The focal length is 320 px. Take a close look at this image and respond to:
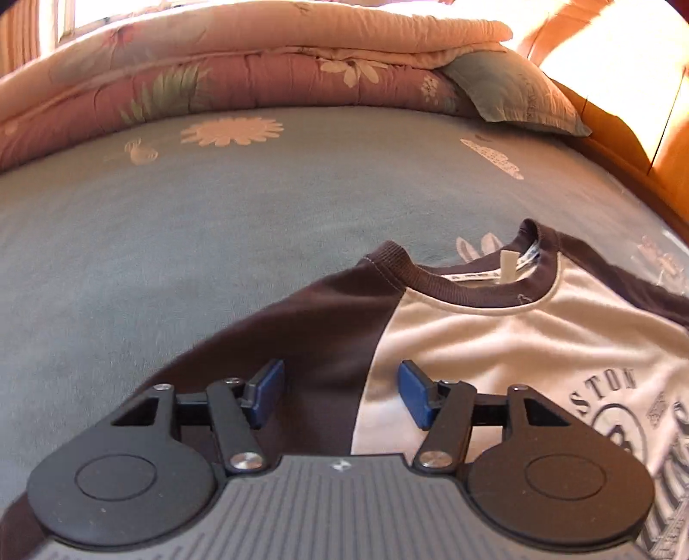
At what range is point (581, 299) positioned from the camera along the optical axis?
227 millimetres

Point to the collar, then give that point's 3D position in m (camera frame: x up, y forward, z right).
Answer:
(473, 293), at (-0.002, 0.213, 0.093)

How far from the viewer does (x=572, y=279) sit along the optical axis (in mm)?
247

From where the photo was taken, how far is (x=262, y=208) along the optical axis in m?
0.249

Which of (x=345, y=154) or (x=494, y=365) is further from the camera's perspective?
(x=345, y=154)

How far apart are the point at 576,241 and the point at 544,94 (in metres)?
0.589

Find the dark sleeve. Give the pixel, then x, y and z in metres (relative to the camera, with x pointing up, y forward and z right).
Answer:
(301, 344), at (-0.028, 0.165, -0.021)

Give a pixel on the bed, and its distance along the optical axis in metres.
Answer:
[215,207], 0.241 metres

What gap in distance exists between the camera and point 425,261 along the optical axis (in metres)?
0.239

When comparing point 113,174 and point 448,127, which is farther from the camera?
point 448,127

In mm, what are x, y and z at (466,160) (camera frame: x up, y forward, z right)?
(193, 424, 185)

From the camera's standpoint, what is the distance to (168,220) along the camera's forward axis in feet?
0.721

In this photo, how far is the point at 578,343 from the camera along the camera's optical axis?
0.205m

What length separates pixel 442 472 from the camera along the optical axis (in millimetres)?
59

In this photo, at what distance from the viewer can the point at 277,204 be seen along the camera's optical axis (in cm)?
25.7

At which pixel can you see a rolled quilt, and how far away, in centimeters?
[259, 73], 46.1 centimeters

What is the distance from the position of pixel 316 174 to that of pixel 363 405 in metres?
0.236

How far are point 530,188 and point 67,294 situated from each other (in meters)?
0.569

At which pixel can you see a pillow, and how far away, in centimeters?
[513, 94], 54.2 centimeters

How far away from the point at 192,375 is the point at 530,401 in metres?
0.132

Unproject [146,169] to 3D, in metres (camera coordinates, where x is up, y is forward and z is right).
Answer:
(0.124, 0.268, -0.201)

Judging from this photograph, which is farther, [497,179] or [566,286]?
[497,179]
